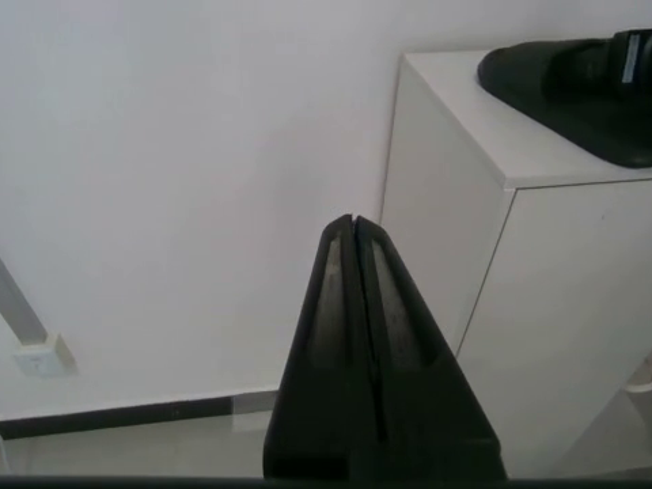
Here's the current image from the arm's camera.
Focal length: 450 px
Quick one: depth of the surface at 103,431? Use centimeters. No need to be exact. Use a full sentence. The surface at 103,431 appears at a camera distance of 85 centimeters.
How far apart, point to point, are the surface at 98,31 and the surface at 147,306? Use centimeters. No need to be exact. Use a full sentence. The distance separating the surface at 98,31 and the surface at 147,306 is roughly 39 centimeters.
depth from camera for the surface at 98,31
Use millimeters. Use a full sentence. The z-distance from the camera to the surface at 98,31 is 432 millimeters.
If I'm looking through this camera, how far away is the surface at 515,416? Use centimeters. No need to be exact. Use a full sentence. Along the camera's viewing axis, the surface at 515,416 is 53 centimeters out.
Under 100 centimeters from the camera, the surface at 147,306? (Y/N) Y
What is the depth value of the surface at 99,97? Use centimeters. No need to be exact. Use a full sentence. The surface at 99,97 sits 47 centimeters from the camera.
